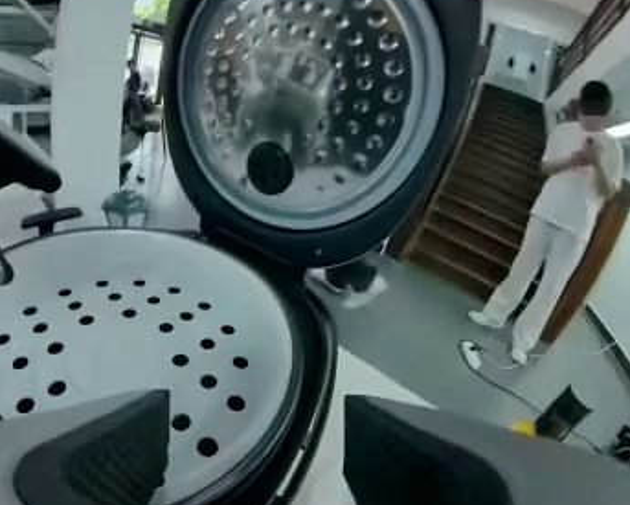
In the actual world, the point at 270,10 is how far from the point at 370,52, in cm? about 8.8cm
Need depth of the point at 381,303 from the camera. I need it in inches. about 67.8in
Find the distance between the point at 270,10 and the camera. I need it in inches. about 6.9in
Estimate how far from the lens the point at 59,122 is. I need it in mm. about 726mm
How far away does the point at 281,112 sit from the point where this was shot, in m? about 0.209m
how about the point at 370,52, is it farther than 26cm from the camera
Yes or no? no
